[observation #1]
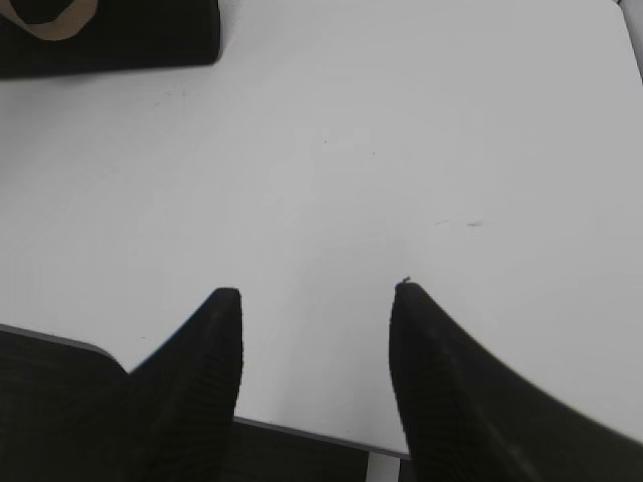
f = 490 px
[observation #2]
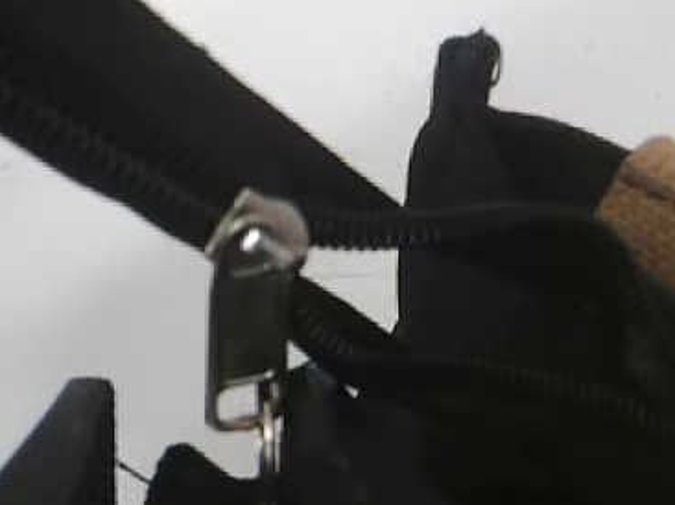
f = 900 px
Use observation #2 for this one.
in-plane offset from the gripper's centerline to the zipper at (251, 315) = Right by 0.6 cm, up by 2.2 cm
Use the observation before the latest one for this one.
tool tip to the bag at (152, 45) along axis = 30.4 cm
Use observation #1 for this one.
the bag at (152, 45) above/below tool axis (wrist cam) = Up by 4.0 cm
